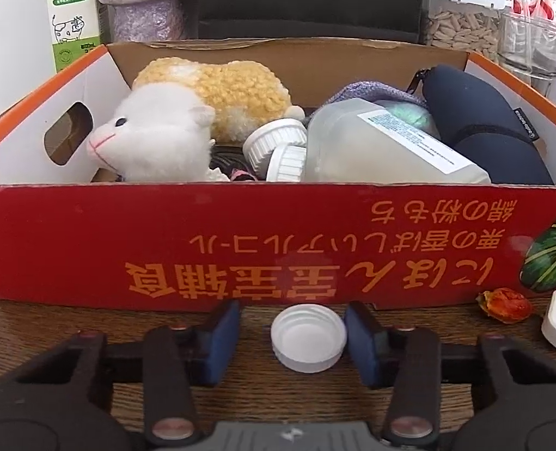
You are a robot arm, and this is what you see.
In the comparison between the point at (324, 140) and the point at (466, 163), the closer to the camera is the point at (466, 163).
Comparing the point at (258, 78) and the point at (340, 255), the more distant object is the point at (258, 78).
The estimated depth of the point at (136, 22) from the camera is 43 cm.
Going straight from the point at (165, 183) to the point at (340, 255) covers 7 cm.
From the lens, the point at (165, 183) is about 13 cm away.
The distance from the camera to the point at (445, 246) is 15 cm.
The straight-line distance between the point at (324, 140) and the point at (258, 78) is 8 cm.
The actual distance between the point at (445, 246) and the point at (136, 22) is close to 45 cm.
